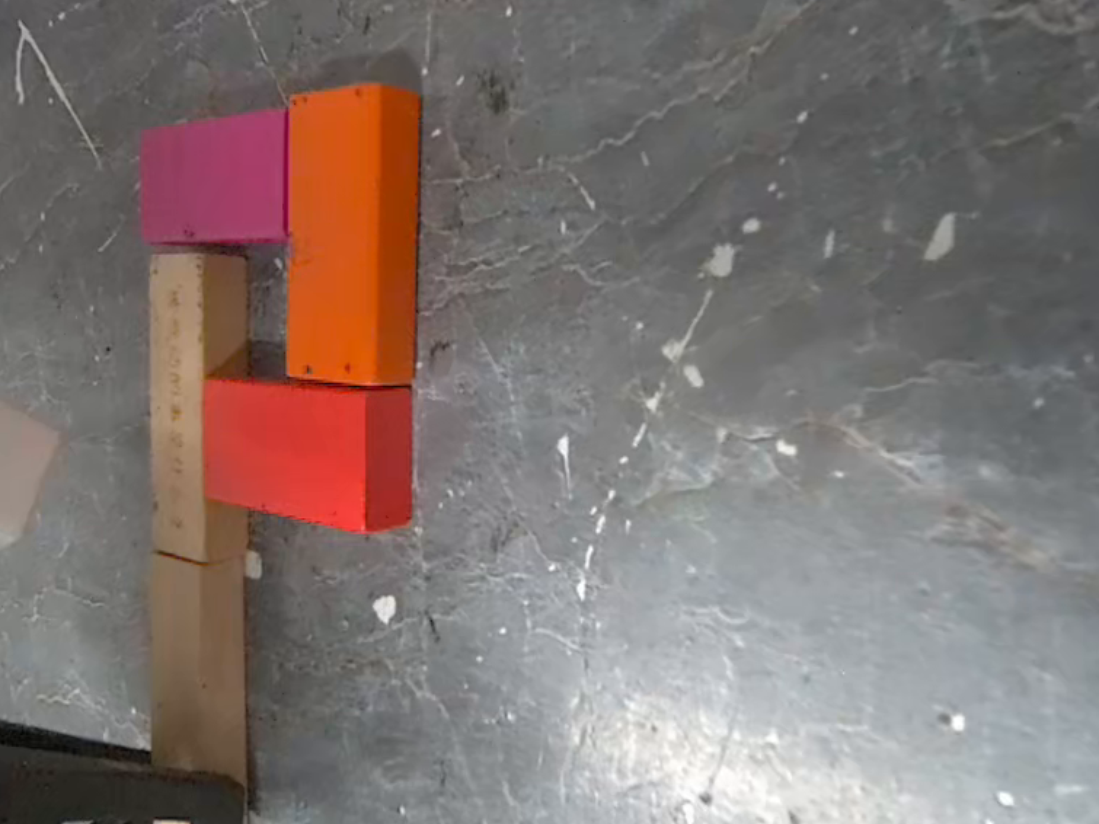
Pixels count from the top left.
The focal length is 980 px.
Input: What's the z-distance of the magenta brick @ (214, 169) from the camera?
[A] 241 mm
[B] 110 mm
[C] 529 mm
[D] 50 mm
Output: [A]
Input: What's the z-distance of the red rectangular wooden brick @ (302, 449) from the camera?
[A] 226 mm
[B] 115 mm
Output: [A]
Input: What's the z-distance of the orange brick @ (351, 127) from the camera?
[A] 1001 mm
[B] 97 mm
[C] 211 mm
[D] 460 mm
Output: [C]
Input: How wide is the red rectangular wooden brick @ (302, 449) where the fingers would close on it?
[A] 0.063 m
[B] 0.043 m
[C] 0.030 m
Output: [C]
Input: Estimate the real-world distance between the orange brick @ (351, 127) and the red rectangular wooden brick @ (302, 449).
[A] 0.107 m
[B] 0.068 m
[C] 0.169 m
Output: [B]
